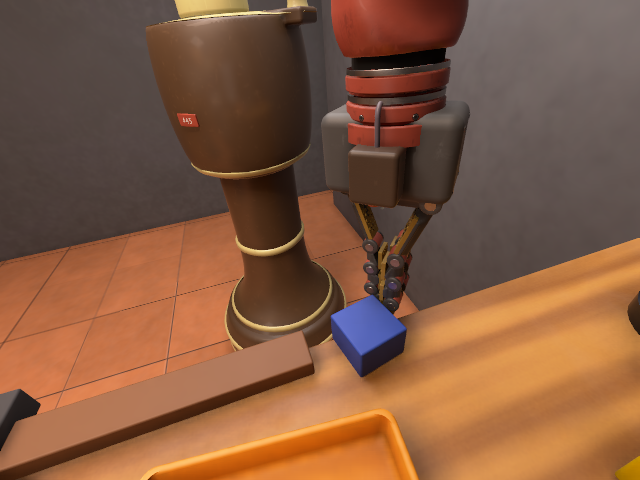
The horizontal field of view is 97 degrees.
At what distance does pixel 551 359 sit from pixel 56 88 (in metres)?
2.350

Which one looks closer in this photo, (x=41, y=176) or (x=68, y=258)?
(x=41, y=176)

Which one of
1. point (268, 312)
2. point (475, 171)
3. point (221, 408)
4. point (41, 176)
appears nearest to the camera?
point (221, 408)

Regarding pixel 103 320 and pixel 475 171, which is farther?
pixel 103 320

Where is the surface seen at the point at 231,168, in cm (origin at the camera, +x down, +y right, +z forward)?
(-18.2, -22.5, 72.6)

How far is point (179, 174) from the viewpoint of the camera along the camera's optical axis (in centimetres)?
203.6

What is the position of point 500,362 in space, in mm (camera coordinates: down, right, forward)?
(105, 154, 244)

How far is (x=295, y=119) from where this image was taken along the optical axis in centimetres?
73.2

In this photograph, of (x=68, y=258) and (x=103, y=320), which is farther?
(x=68, y=258)

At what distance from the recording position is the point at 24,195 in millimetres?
1818

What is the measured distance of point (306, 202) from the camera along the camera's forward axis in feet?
7.634

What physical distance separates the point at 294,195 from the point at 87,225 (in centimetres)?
190.3

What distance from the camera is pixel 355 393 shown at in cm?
23.3

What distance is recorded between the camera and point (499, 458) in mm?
191

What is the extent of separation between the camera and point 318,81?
6.535 ft

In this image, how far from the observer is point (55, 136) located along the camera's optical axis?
170.9 centimetres

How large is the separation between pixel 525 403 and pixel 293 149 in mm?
703

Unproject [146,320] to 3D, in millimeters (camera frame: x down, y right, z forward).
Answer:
(405, -872, 1436)

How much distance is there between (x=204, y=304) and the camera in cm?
149.4

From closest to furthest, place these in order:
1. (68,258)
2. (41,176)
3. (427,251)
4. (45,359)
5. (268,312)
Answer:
1. (268,312)
2. (427,251)
3. (45,359)
4. (41,176)
5. (68,258)

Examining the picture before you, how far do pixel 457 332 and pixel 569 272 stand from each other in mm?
167

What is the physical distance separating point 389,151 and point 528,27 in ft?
2.291

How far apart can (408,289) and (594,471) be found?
124.6 cm
